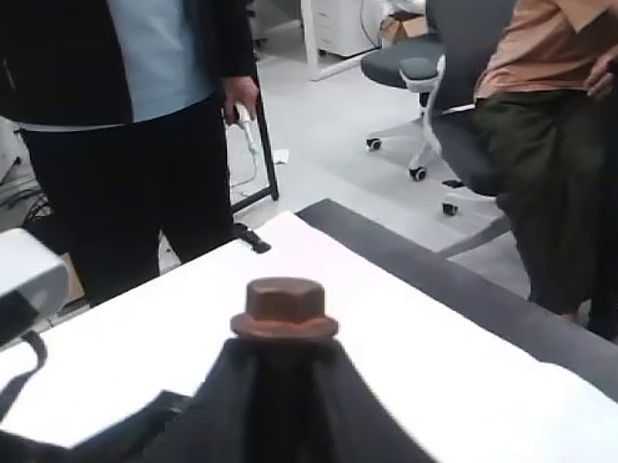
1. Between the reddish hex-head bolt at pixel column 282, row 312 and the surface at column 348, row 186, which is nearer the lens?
Should be the reddish hex-head bolt at pixel column 282, row 312.
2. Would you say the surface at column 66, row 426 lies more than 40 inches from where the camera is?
no
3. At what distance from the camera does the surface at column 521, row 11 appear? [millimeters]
Depth: 1522 millimeters.
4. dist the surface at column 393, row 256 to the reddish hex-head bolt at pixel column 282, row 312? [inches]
Best guess: 26.3 inches.
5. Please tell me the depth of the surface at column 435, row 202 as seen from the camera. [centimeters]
Somewhere near 223.1 centimeters.
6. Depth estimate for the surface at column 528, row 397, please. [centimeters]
Estimated at 55.7 centimeters.
